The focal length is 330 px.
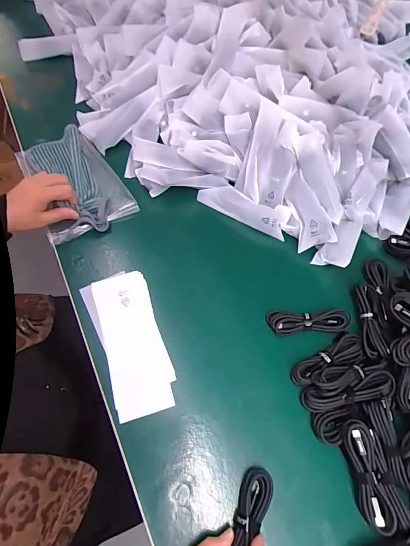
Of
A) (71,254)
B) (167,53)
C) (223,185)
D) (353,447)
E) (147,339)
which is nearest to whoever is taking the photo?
(353,447)

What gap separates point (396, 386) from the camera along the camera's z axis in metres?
0.414

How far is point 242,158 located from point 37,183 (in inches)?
13.00

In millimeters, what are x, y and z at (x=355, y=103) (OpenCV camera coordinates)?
(262, -295, 567)

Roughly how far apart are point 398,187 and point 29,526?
2.168 feet

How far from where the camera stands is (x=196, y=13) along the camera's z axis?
1.961 feet

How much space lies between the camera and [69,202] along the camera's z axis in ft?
1.651

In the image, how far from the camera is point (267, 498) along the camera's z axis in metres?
0.363

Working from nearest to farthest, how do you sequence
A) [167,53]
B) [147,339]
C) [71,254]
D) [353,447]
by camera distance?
1. [353,447]
2. [147,339]
3. [71,254]
4. [167,53]

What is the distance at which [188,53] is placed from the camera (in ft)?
1.905

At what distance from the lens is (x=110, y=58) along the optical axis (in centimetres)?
66.7

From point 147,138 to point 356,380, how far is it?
49.9 centimetres

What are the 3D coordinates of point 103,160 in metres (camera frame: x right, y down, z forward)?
(-0.178, -0.198, 0.574)

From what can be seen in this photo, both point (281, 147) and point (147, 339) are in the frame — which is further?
point (281, 147)

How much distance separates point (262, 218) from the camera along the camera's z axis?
51.8 centimetres

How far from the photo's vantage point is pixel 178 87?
569 mm

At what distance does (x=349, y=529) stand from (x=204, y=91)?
639 mm

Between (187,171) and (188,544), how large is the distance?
502 millimetres

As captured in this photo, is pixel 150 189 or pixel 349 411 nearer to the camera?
pixel 349 411

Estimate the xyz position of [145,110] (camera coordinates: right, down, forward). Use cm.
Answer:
(-10.7, -29.1, 58.2)

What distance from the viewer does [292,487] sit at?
1.305ft

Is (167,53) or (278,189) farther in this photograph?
(167,53)

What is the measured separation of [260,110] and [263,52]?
0.502 ft
